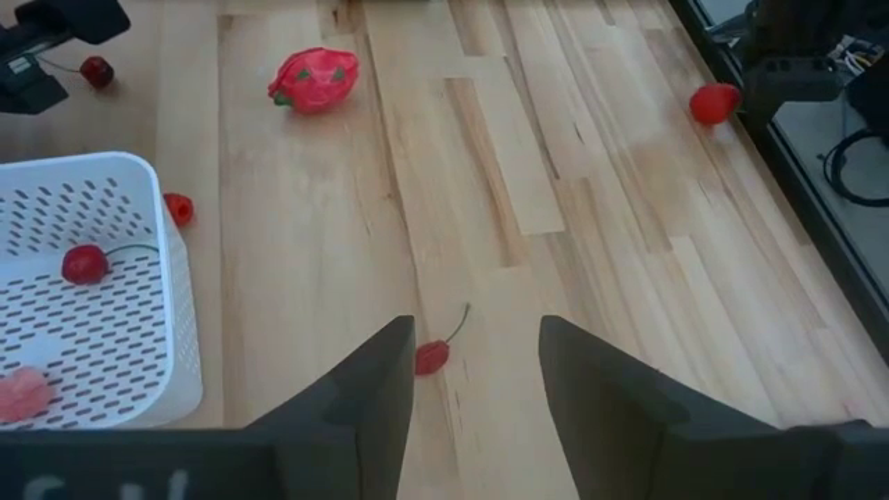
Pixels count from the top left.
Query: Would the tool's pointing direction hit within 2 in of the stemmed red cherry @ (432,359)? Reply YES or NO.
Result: NO
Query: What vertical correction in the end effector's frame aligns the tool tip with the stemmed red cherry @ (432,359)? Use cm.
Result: down: 12.3 cm
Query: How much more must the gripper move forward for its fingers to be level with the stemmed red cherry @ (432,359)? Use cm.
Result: 17.1 cm
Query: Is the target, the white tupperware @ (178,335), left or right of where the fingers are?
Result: left
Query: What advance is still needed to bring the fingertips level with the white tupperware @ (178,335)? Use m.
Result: 0.113 m
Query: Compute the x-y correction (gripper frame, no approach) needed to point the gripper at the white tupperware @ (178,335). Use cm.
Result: left: 15.1 cm; down: 7.0 cm
